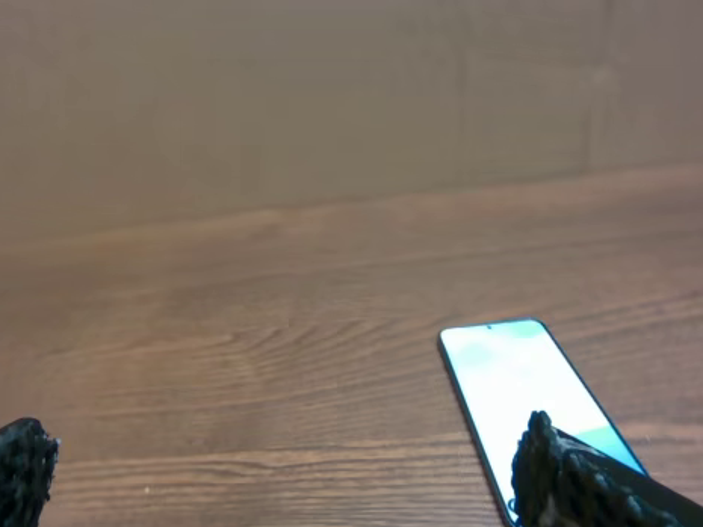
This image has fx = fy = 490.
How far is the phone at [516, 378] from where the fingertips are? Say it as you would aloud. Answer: twenty-six centimetres
